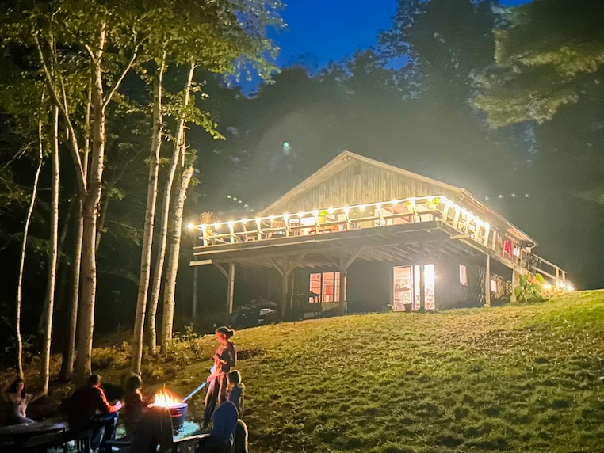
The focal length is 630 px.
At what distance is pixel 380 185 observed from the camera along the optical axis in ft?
83.3

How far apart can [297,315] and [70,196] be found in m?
11.4

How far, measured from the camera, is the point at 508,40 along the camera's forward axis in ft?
40.6

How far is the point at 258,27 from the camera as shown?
19.0 meters

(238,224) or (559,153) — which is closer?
(238,224)

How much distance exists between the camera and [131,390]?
33.5 feet

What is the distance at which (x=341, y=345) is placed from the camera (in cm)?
1639

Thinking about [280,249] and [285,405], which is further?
[280,249]

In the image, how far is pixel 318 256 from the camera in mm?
25817

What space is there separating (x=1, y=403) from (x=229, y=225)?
1198 centimetres

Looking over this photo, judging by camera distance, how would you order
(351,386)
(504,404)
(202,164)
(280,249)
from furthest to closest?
(202,164)
(280,249)
(351,386)
(504,404)

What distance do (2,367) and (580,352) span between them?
60.4ft

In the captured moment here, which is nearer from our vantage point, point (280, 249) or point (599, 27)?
point (599, 27)

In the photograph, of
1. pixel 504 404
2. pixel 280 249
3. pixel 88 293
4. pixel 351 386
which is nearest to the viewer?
pixel 504 404

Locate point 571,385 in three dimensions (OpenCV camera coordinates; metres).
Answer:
(4.78, 2.83, 10.96)

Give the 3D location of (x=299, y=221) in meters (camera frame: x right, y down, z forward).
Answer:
(-0.09, -0.21, 25.09)

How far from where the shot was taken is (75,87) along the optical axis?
15527 mm

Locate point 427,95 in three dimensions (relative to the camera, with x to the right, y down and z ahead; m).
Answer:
(9.54, -9.97, 47.33)

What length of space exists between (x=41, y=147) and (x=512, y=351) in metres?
12.4

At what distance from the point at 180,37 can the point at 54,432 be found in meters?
8.95

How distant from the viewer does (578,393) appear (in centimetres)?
1043

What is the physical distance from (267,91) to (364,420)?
37.3 m

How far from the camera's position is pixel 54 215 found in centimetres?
1577
